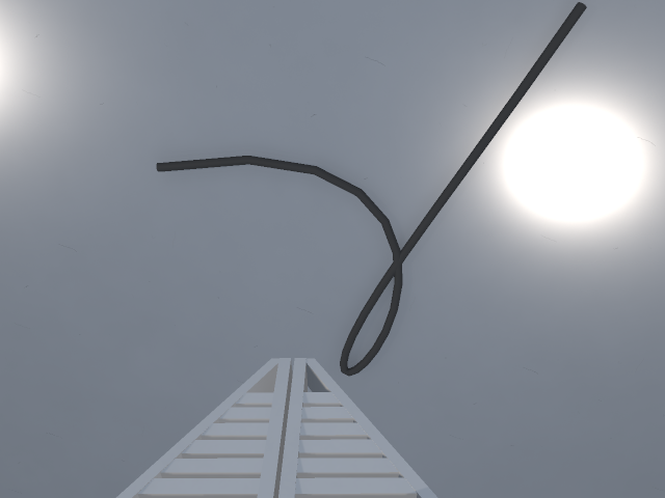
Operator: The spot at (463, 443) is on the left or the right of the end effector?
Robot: right
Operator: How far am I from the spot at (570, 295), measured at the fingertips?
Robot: 31.2 cm
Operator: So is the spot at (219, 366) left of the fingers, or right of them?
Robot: left
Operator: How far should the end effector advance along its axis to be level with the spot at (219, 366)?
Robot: 19.7 cm
